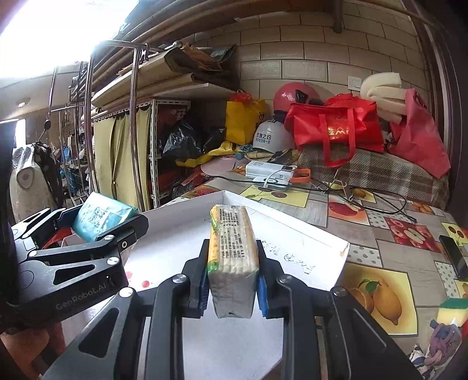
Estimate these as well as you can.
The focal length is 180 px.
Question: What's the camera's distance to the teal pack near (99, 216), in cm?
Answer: 13.0 cm

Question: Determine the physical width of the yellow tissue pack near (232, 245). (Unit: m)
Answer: 0.027 m

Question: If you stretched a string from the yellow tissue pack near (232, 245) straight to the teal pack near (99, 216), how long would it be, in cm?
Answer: 12.4 cm

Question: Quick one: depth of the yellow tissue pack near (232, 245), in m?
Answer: 0.099 m

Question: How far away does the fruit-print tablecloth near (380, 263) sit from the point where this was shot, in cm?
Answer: 19.7 cm

